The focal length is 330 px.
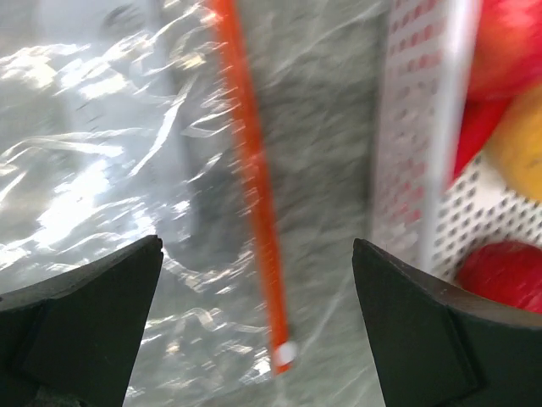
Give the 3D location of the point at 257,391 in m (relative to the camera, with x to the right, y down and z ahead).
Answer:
(-0.009, 0.146, 0.260)

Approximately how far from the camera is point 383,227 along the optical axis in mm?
221

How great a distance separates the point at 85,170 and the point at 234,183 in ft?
0.269

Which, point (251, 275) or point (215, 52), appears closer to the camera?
point (215, 52)

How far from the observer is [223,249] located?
214 millimetres

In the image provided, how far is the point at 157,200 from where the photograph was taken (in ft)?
0.635

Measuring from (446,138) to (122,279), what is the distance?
0.152 m

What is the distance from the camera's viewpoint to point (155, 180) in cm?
19.0

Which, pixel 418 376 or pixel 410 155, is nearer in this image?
pixel 418 376

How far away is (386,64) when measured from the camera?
19.8 cm

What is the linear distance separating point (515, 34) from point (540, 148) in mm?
72

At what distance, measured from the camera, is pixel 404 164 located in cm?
18.7

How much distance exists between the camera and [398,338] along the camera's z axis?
9.7cm

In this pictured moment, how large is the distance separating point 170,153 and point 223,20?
0.249 feet

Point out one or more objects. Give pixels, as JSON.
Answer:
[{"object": "clear zip-top bag", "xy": [93, 169]}]

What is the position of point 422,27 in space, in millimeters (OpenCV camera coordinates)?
(75, -87, 161)

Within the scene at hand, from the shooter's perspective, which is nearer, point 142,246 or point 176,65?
point 142,246

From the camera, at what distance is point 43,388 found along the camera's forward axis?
75 millimetres
